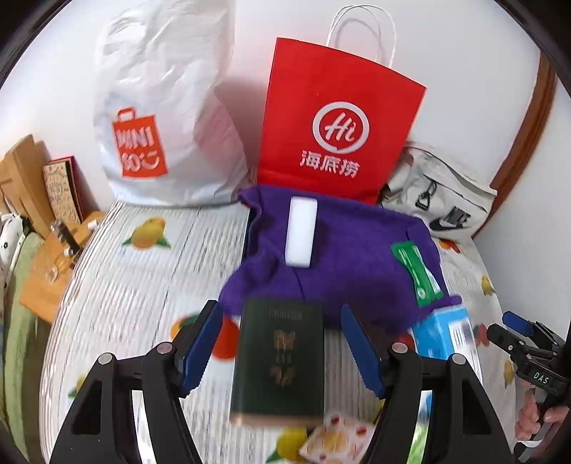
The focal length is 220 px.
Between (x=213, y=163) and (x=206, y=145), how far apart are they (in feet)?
0.113

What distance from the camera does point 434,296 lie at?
0.972ft

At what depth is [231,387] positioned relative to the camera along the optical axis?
195 millimetres

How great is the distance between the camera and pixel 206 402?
17.9 centimetres

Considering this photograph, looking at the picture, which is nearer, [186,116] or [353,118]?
[186,116]

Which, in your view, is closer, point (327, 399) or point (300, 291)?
point (327, 399)

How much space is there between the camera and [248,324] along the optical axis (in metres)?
0.185

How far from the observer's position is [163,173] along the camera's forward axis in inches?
9.80

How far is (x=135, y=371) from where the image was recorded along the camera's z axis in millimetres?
60

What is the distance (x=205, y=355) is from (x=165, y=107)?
0.802 ft

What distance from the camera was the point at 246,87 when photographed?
31.8 centimetres

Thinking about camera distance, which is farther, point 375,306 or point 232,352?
point 375,306

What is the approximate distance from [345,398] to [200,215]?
334 mm

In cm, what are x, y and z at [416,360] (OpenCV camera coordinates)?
(5.0, 4.2, 6.2)

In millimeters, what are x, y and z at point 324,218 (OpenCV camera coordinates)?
(74, -50, 371)

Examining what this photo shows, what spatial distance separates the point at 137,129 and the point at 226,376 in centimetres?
30.3

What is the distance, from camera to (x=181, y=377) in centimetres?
6.2

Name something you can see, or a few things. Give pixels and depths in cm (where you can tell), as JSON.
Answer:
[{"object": "purple towel", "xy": [339, 257], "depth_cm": 32.7}, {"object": "green packet", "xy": [416, 273], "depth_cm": 32.6}, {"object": "small patterned packet", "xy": [339, 439]}, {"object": "patterned book", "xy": [61, 189]}, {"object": "dark green box", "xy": [280, 361], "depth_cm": 16.8}, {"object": "red paper bag", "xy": [335, 132], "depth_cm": 28.7}]
